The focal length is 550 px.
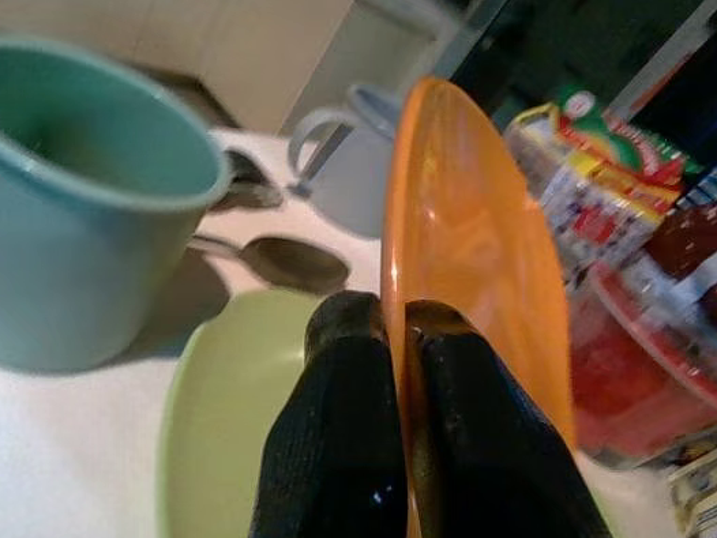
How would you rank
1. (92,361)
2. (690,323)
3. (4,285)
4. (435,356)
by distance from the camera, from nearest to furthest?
(435,356) → (4,285) → (92,361) → (690,323)

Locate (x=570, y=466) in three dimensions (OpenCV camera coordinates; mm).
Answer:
(24, 23, 63)

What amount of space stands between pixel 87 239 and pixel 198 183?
0.052m

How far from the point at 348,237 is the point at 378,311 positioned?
0.982ft

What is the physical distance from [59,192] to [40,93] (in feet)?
0.233

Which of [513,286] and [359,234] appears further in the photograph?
[359,234]

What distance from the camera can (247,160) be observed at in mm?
336

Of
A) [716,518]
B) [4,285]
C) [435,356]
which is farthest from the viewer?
[716,518]

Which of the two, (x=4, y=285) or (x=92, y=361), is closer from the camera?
(x=4, y=285)

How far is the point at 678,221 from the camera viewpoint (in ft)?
1.381

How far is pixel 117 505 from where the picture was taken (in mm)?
161

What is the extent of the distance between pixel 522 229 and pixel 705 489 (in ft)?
0.807

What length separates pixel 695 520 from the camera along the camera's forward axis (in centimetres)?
33.5

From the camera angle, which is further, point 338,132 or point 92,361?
point 338,132

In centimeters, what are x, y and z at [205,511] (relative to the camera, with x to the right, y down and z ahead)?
(-4.7, 7.4, 16.5)

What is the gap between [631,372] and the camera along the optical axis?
12.55 inches

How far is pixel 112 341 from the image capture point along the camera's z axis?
0.189 m

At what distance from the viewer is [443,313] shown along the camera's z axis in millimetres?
88

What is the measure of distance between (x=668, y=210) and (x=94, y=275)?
0.412 meters

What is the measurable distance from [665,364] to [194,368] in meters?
0.254

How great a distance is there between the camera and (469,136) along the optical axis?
7.41 inches

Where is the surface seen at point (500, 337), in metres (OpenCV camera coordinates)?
(0.052, 0.025, 0.204)

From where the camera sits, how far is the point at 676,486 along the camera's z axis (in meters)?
0.374
